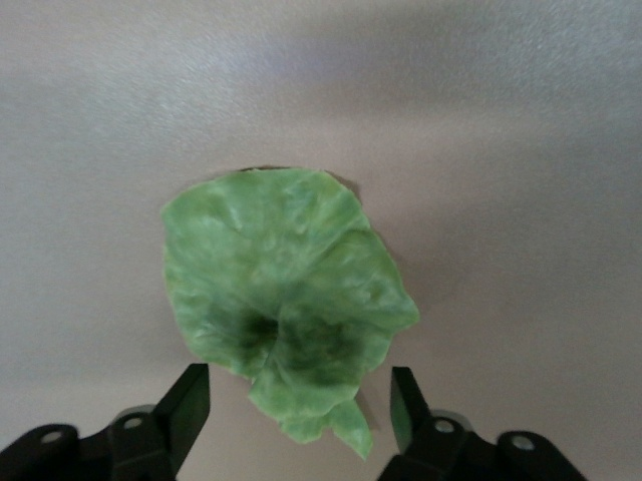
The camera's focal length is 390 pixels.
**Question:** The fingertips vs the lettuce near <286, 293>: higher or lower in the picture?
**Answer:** Lower.

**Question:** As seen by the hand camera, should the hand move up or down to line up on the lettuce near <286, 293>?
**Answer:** Up.

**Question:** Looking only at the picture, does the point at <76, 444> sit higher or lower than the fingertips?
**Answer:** Lower.

